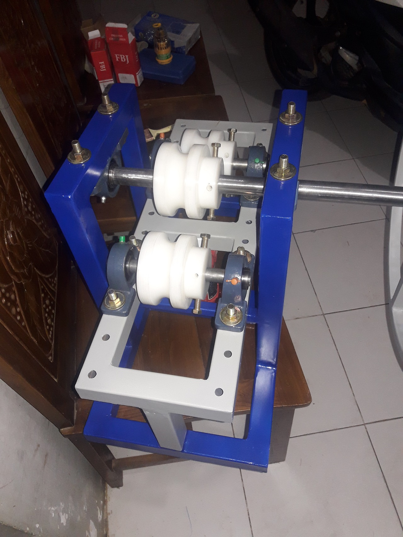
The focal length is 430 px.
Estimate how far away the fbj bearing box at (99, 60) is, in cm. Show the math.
Edges: (92, 31), (107, 84)
Actual size ≈ 17.9 cm
Size in pixels = √((107 - 92)² + (84 - 31)²) = 55 px
Depth = focal length × actual size / size in pixels = 430 × 17.9 / 55 = 139.9 cm
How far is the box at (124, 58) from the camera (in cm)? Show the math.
Edges: (117, 23), (130, 83)
Actual size ≈ 19.4 cm
Size in pixels = √((130 - 117)² + (83 - 23)²) = 61 px
Depth = focal length × actual size / size in pixels = 430 × 19.4 / 61 = 136.8 cm
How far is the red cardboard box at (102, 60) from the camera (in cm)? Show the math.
Edges: (91, 31), (107, 85)
Actual size ≈ 18.0 cm
Size in pixels = √((107 - 91)² + (85 - 31)²) = 56 px
Depth = focal length × actual size / size in pixels = 430 × 18.0 / 56 = 138.2 cm
